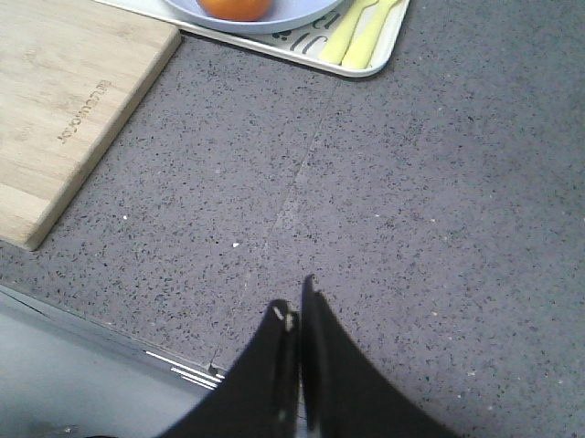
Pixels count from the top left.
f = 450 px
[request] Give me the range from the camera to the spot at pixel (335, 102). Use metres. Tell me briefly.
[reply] The spot at pixel (335, 102) sits about 0.403 m away.
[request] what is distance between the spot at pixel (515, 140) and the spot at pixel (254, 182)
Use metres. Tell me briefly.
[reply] approx 0.228 m
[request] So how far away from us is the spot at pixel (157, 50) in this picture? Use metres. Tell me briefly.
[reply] Its depth is about 0.411 m.
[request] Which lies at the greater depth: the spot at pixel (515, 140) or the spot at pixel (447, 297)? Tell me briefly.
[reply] The spot at pixel (515, 140) is deeper.
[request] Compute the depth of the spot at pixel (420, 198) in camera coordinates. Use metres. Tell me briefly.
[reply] The depth is 0.360 m.
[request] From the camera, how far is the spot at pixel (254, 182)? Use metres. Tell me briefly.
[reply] It's roughly 0.362 m from the lens.
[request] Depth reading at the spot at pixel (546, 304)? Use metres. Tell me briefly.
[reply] About 0.323 m.
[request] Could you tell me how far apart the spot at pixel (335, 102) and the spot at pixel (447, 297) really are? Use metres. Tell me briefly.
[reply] Best guess: 0.192 m.
